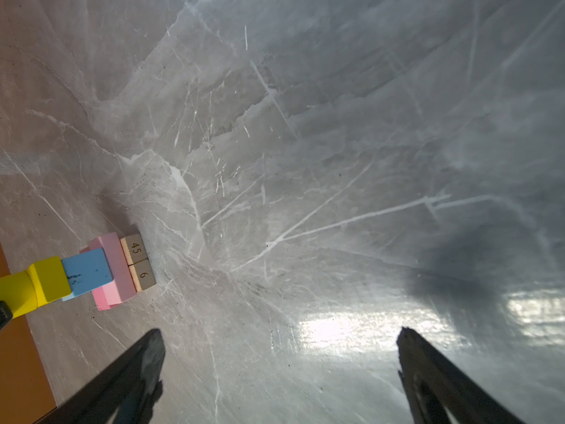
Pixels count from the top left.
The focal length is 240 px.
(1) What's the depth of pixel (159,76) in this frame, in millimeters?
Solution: Pixel (159,76) sits about 175 mm away.
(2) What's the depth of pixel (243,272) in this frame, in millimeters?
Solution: Pixel (243,272) sits about 169 mm away.
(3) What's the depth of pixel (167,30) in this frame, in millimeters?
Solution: Pixel (167,30) sits about 162 mm away.
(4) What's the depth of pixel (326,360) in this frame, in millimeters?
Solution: Pixel (326,360) sits about 147 mm away.
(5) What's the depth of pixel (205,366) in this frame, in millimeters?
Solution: Pixel (205,366) sits about 216 mm away.
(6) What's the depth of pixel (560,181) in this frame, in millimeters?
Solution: Pixel (560,181) sits about 82 mm away.
